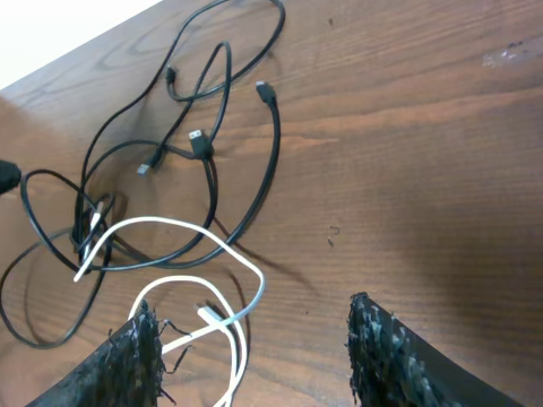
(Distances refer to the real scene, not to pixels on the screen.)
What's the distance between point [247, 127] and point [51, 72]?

approx. 0.606 m

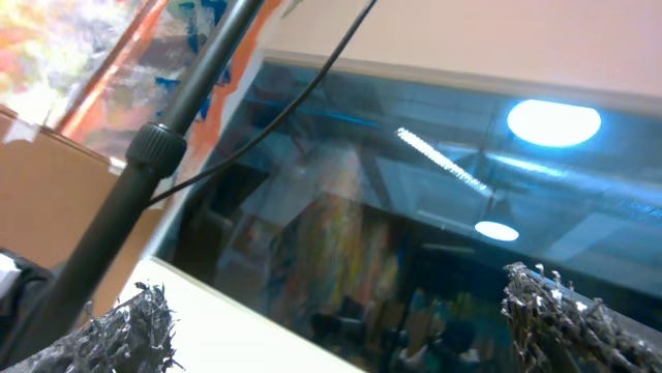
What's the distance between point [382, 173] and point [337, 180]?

approx. 0.156 m

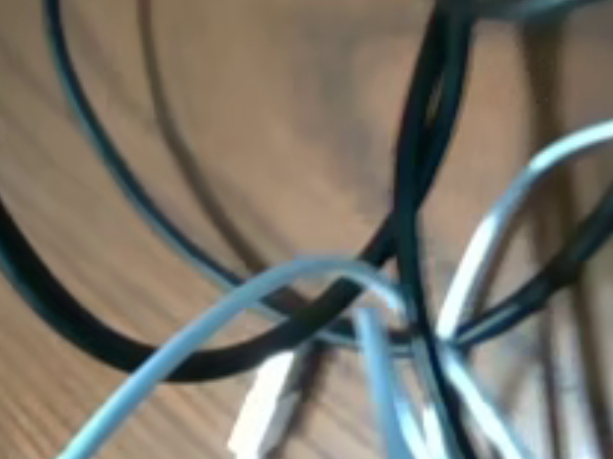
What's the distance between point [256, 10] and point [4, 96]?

approx. 0.094 m

